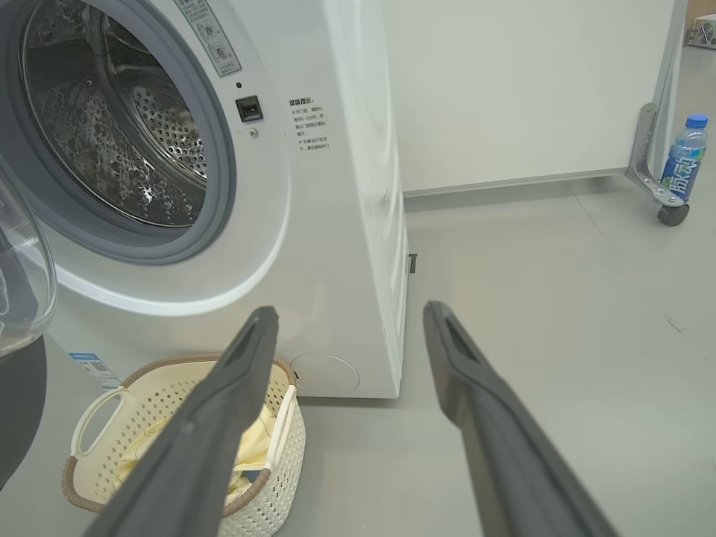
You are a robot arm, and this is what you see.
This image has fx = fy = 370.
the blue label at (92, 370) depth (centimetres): 66.3
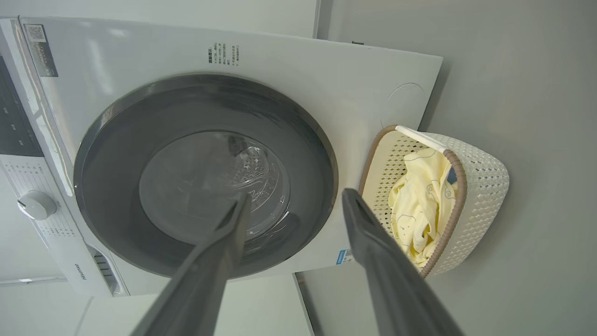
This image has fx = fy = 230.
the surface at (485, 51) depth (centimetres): 40.4
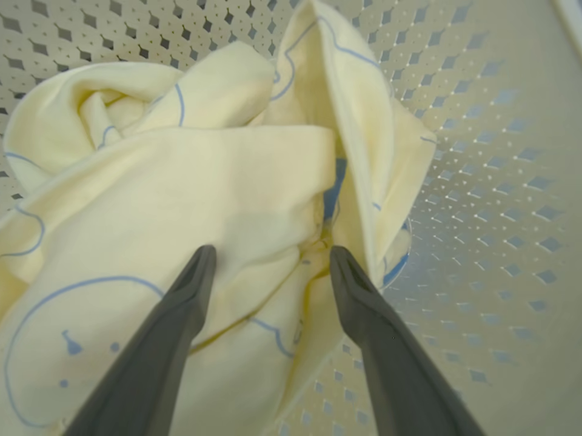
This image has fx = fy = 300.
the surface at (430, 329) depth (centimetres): 24.0
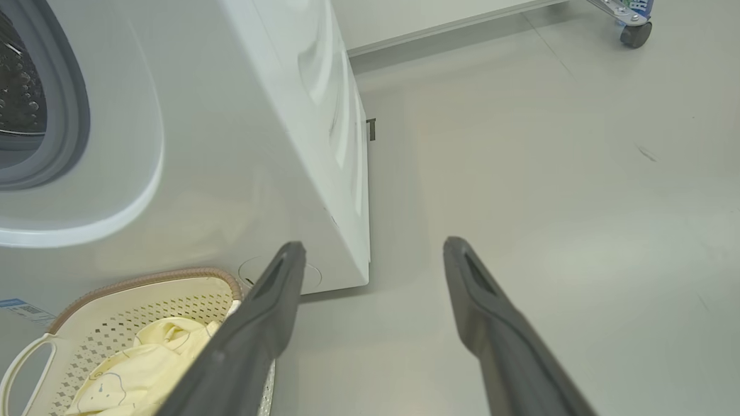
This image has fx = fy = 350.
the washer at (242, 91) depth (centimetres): 28.2
